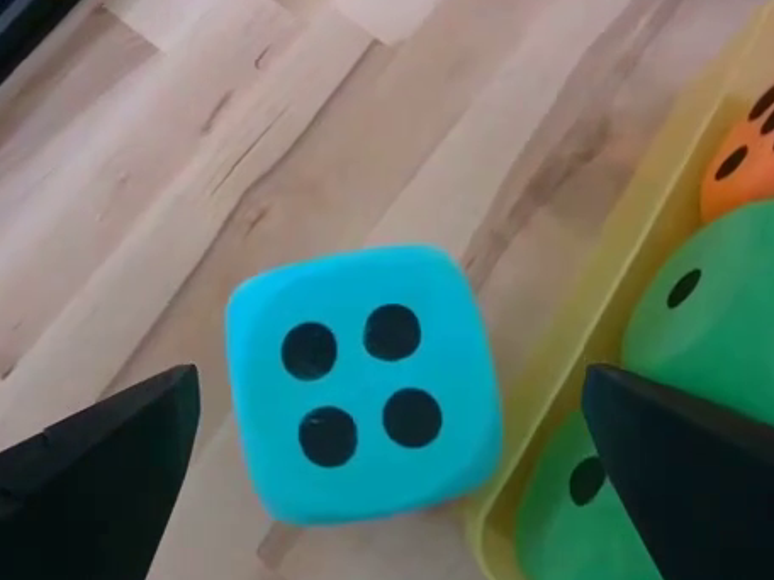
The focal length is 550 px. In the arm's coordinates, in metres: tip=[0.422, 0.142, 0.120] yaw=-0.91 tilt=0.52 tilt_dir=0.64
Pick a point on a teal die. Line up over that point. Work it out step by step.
Teal die: at (367, 407)
Where the gripper would land: (377, 384)
Offset right in the picture ≈ -0.003 m
Offset up in the picture ≈ -0.008 m
Picture right, in the arm's axes = (cos(yaw), sin(yaw)) = (cos(-0.91), sin(-0.91)) = (0.614, -0.790)
Picture up, in the arm's axes = (-sin(yaw), cos(yaw)) = (0.790, 0.614)
Move = offset right × picture right + offset up × picture up = -0.003 × (0.614, -0.790) + (-0.008) × (0.790, 0.614) = (-0.008, -0.003) m
New position = tip + move = (0.422, 0.142) + (-0.008, -0.003) = (0.414, 0.139) m
Distance to move = √((-0.008)² + (-0.003)²) = 0.009 m
Lined up before moving (within 0.02 m)? 0.009 < 0.02, so yes
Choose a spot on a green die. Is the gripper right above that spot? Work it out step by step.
Green die: at (756, 323)
Where the gripper would land: (377, 384)
Offset right in the picture ≈ 0.116 m
Offset up in the picture ≈ 0.017 m
Picture right, in the arm's axes = (cos(yaw), sin(yaw)) = (cos(-0.91), sin(-0.91)) = (0.614, -0.790)
Picture up, in the arm's axes = (-sin(yaw), cos(yaw)) = (0.790, 0.614)
Move = offset right × picture right + offset up × picture up = 0.116 × (0.614, -0.790) + 0.017 × (0.790, 0.614) = (0.085, -0.081) m
New position = tip + move = (0.422, 0.142) + (0.085, -0.081) = (0.507, 0.061) m
Distance to move = √(0.085² + (-0.081)²) = 0.117 m
Lined up (within 0.02 m)? 0.117 ≥ 0.02, so no
